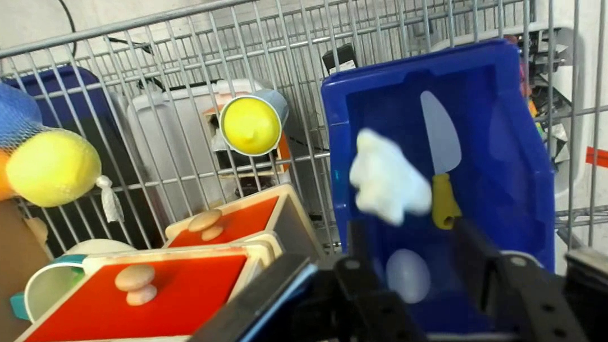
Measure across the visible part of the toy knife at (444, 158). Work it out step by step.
Actual size ≈ 2.5 cm
Endpoints: (432, 160), (460, 157)
Apparent size = sqrt((460 - 432)^2 + (160 - 157)^2) = 28 px
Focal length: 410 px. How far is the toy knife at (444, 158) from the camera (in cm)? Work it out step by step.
Depth = focal length * actual size / apparent size = 410 * 2.5 / 28 = 36.6 cm
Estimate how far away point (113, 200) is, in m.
0.40
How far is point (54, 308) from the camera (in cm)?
27.6
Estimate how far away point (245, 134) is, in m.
0.32
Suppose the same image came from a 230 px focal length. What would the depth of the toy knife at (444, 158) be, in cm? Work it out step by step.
Depth = focal length * actual size / apparent size = 230 * 2.5 / 28 = 20.5 cm
